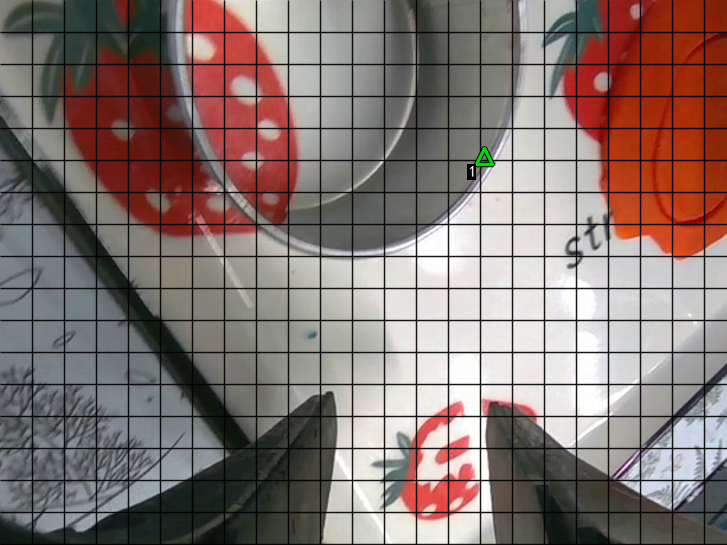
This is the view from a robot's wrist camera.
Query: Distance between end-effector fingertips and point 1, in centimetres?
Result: I'd put it at 6.4 centimeters.
